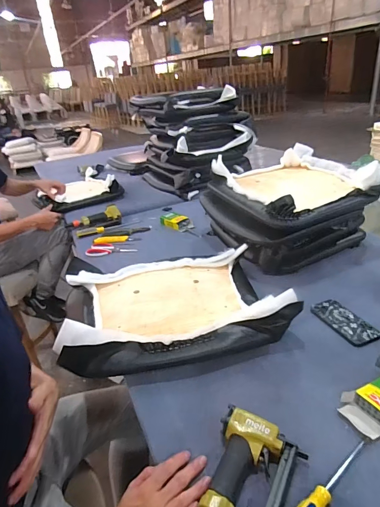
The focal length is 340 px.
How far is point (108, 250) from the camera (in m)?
1.360
